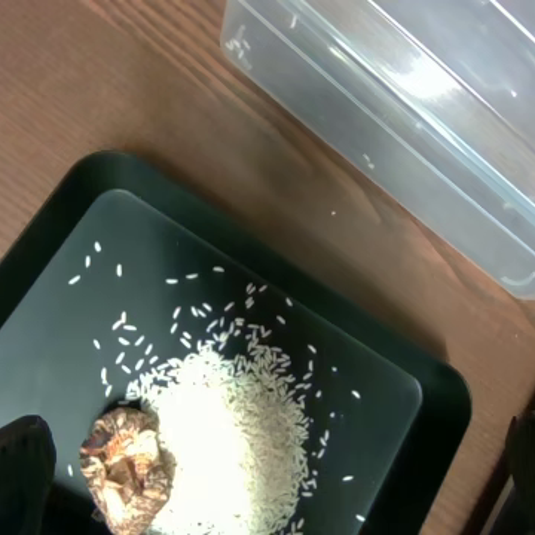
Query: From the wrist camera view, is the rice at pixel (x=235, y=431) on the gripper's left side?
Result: yes
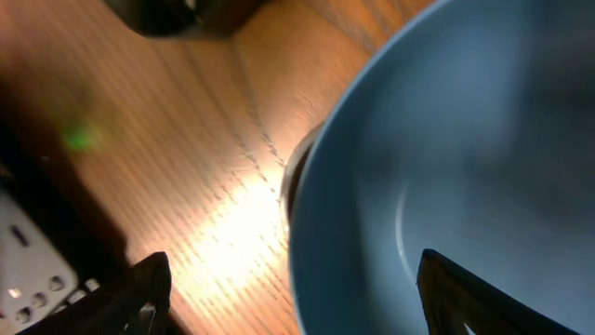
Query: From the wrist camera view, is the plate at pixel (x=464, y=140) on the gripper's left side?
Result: no
